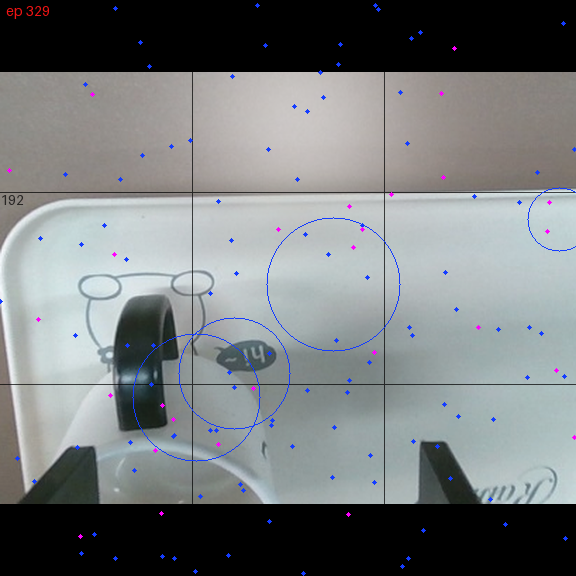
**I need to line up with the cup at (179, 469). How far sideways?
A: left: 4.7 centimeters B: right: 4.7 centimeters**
A

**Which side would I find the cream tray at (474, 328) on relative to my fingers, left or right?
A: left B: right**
B

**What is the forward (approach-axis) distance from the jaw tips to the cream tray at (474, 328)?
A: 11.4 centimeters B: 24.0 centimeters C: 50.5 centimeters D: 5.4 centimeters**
A

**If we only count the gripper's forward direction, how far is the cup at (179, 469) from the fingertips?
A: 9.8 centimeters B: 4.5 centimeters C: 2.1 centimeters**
A

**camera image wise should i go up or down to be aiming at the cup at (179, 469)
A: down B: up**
A

